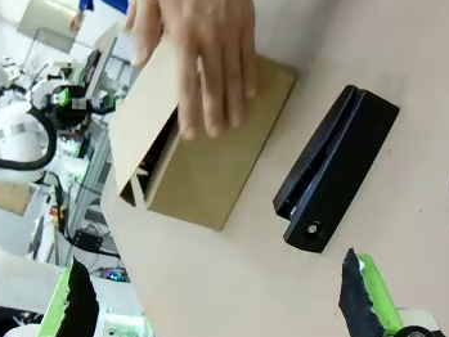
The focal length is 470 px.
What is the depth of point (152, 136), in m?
0.463
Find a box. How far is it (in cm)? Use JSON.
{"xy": [189, 180], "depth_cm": 45.2}
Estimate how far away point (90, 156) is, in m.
2.402
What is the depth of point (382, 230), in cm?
28.5
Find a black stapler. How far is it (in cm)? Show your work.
Position in the image: (315, 196)
Opposite edges: (288, 242), (374, 93)
Span in the image = sqrt((374 - 288)^2 + (242 - 93)^2) = 172 px
Real span ≈ 12.1 cm
Distance = focal length * real span / span in the image = 470 * 12.1 / 172 = 33.1 cm
